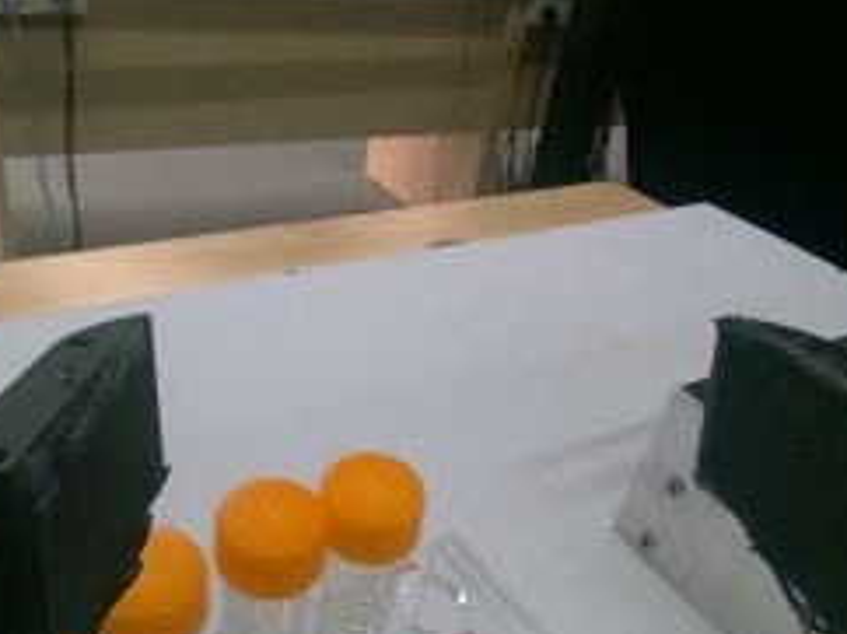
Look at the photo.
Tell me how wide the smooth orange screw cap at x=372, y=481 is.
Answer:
around 0.017 metres
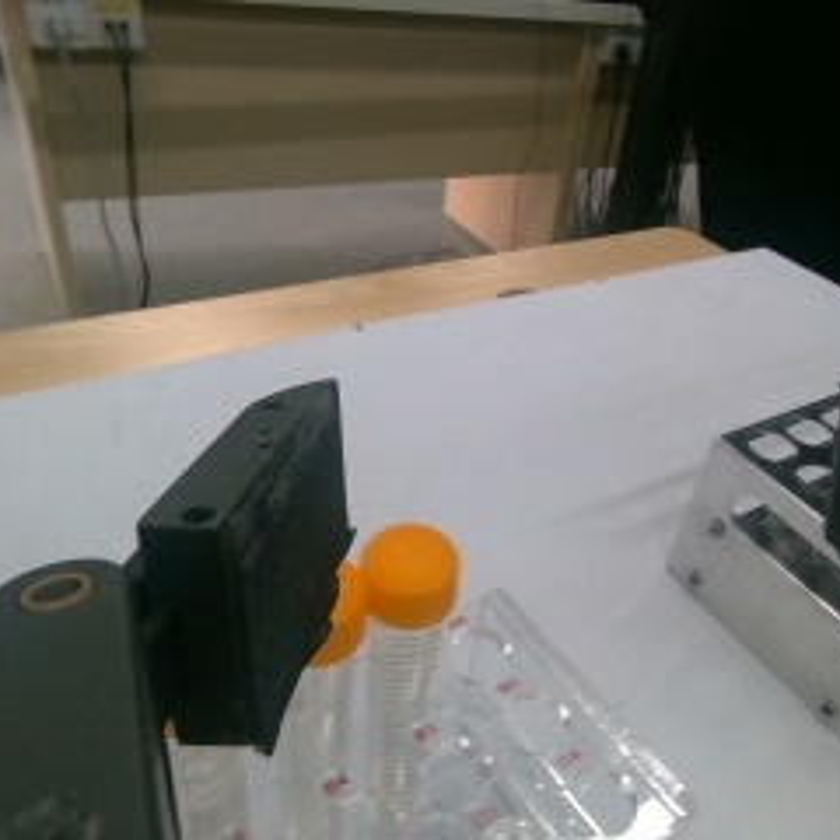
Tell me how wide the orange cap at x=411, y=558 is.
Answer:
around 0.018 metres
